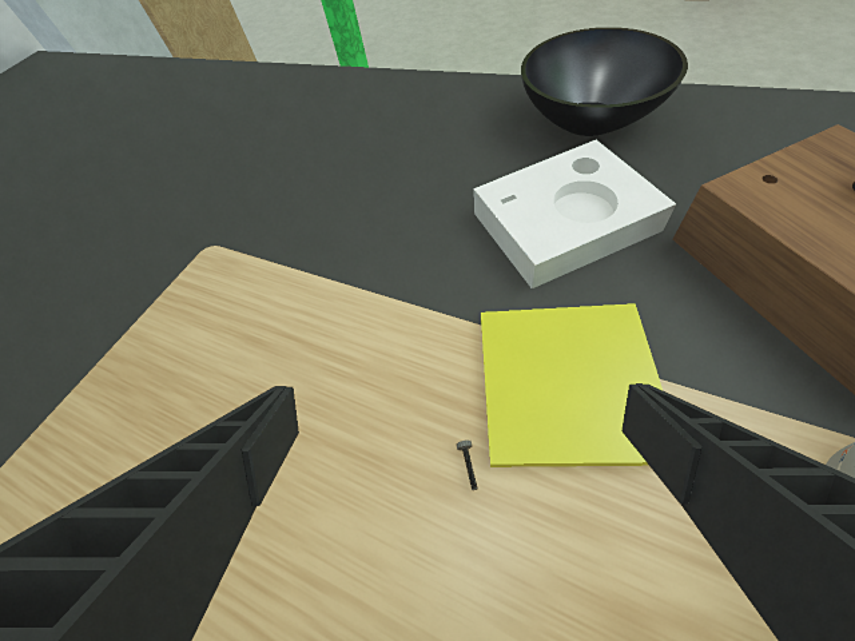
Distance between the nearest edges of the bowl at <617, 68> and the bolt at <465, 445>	29 centimeters
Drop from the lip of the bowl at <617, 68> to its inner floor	5 centimeters
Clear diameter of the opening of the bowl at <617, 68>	14 centimeters
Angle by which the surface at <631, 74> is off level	48°
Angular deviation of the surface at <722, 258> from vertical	0°
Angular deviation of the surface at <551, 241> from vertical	90°
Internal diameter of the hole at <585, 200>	5 centimeters
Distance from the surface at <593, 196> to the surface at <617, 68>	19 centimeters
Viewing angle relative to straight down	34°
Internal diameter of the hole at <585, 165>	2 centimeters
